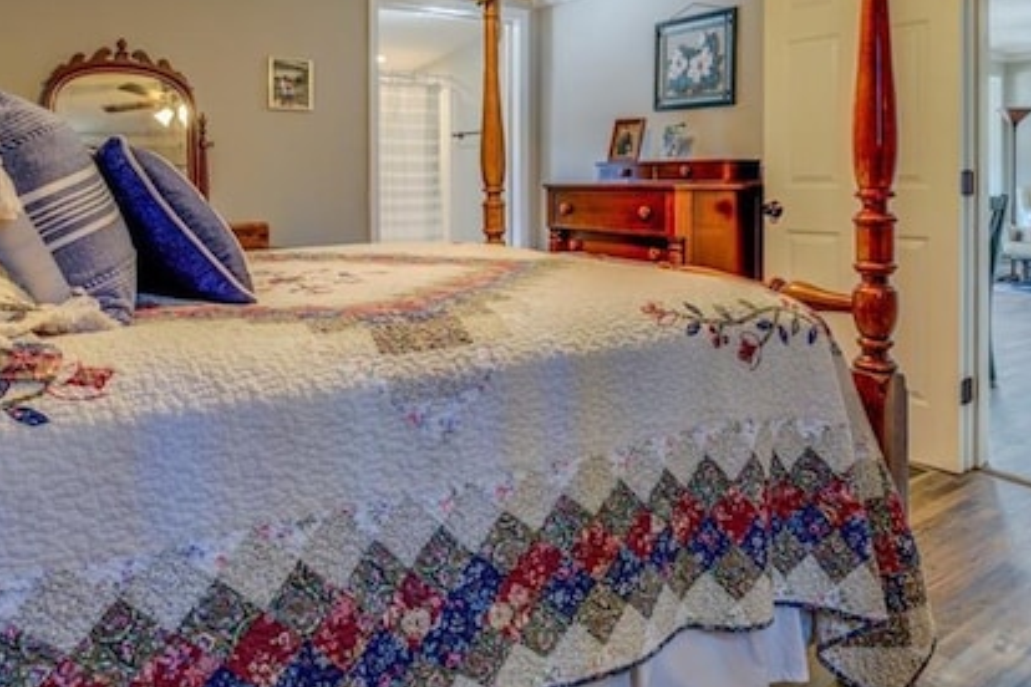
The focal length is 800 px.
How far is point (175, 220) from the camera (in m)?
1.364
